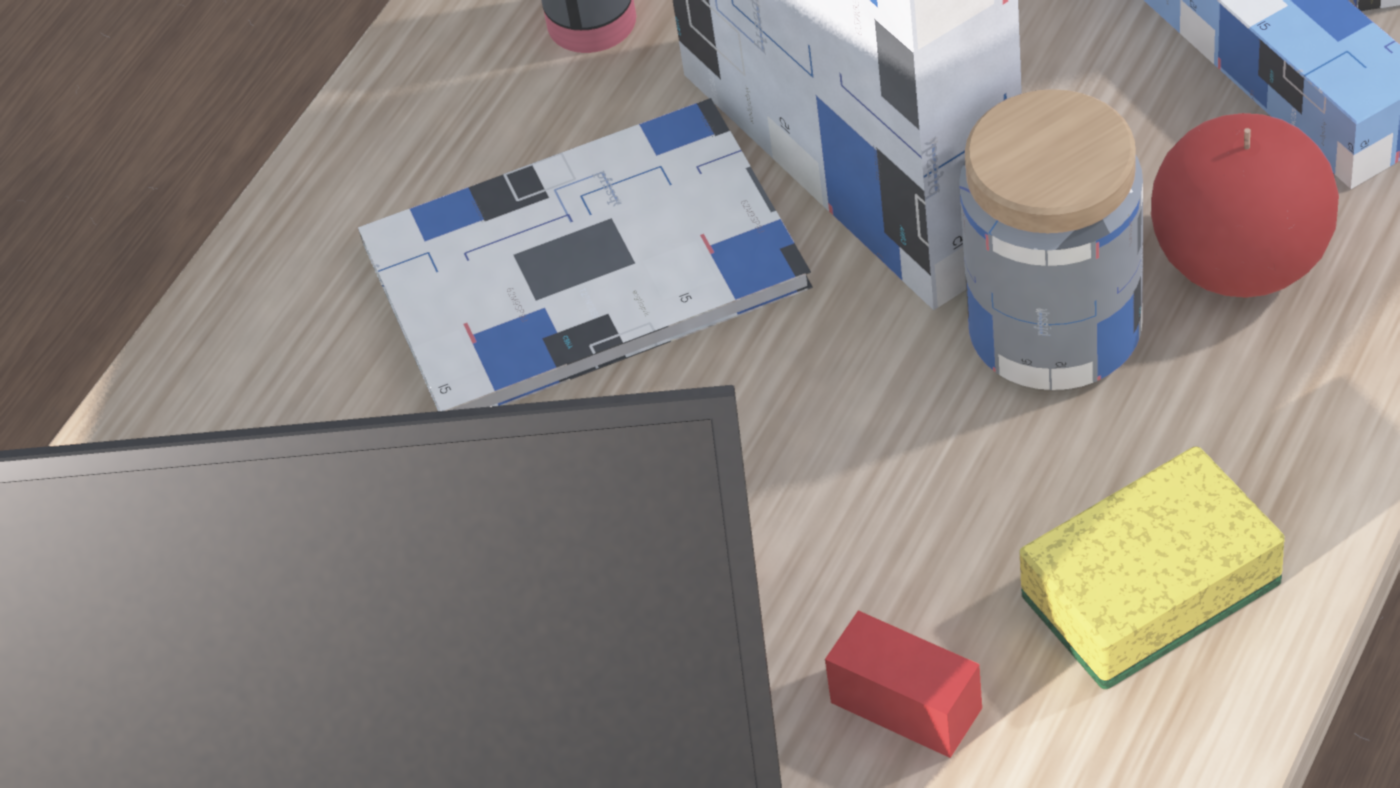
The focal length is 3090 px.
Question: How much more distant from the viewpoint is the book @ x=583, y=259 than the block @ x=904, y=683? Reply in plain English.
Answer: Close to 0.18 meters.

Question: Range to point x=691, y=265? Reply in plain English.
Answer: 1.36 meters from the camera.

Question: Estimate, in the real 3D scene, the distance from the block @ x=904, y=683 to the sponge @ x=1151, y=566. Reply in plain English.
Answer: About 0.11 meters apart.

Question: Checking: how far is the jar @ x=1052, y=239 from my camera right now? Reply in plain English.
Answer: The jar @ x=1052, y=239 sits about 1.23 meters away.

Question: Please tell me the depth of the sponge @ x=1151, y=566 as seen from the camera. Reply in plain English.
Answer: Somewhere near 1.21 meters.

